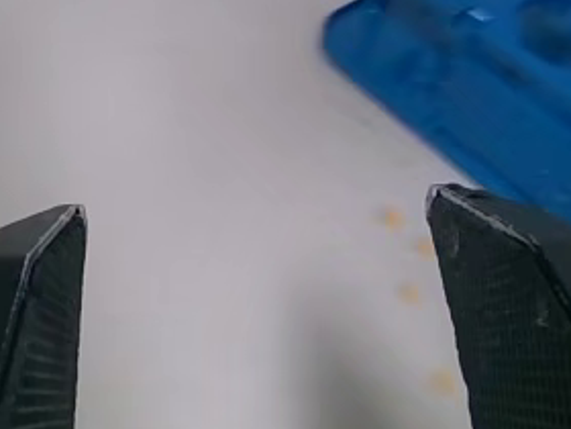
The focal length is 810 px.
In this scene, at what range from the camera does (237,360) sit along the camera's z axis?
18.9cm

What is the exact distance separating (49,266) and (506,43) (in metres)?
0.153

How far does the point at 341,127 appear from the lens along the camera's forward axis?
9.48 inches

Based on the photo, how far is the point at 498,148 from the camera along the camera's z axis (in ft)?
0.722

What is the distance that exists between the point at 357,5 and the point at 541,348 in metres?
0.198

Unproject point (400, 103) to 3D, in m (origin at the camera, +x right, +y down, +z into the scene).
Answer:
(0.033, -0.033, 0.241)

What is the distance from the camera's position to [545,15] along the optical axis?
0.718ft

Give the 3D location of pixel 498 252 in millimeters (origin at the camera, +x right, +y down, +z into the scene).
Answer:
(21, 4, 85)

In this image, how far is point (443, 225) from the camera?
10.4 cm

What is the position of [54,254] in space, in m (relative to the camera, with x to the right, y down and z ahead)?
(-0.023, 0.004, 0.079)

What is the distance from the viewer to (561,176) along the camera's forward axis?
209mm

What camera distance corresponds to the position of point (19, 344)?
66mm

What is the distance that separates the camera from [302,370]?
19.1 cm

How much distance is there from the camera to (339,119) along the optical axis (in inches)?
9.56
